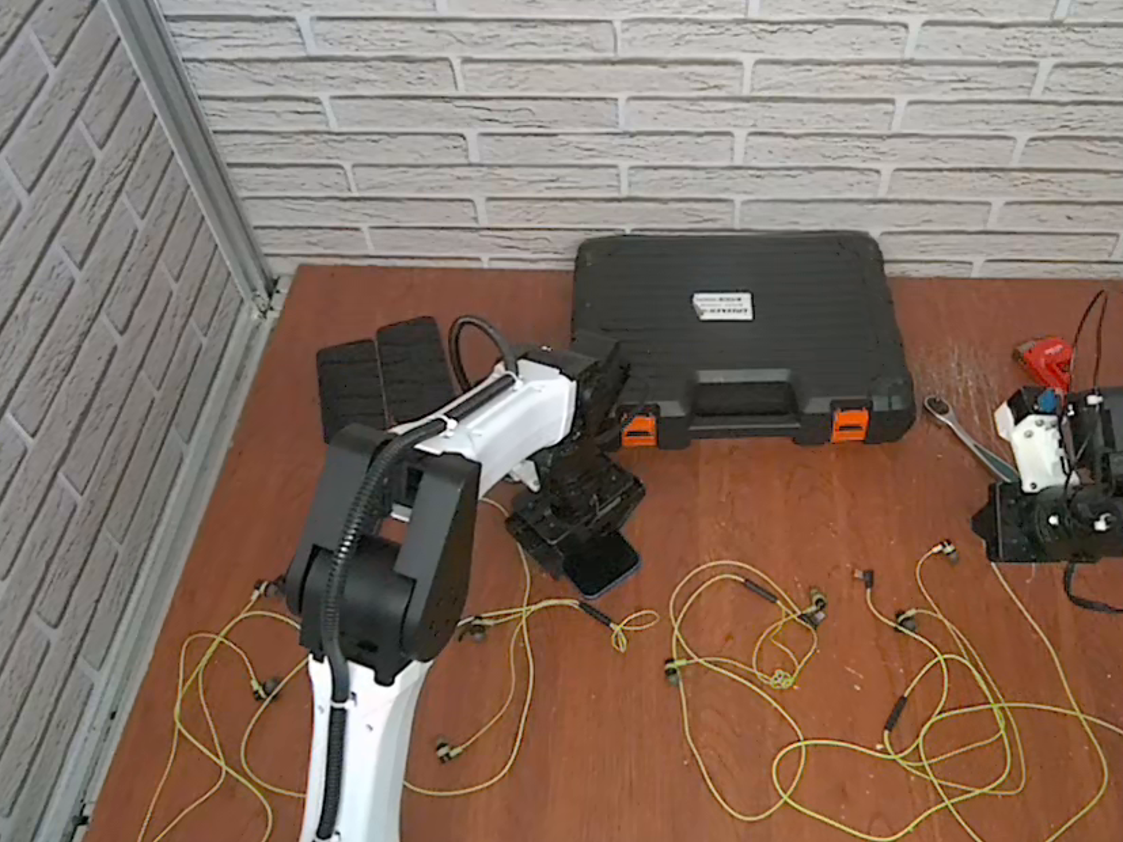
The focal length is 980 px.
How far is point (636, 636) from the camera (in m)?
0.942
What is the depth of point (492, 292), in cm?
123.8
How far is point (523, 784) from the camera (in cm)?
86.0
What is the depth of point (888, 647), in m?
0.939
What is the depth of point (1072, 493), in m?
0.766
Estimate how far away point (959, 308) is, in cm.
122.7
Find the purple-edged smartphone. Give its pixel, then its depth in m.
(351, 395), 1.112 m
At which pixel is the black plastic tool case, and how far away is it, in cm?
(784, 325), 109.9 cm
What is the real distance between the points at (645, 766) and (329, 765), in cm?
33.2
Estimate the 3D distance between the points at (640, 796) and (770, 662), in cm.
16.9
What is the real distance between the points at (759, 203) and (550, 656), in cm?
58.0
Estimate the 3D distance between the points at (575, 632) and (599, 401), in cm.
26.0
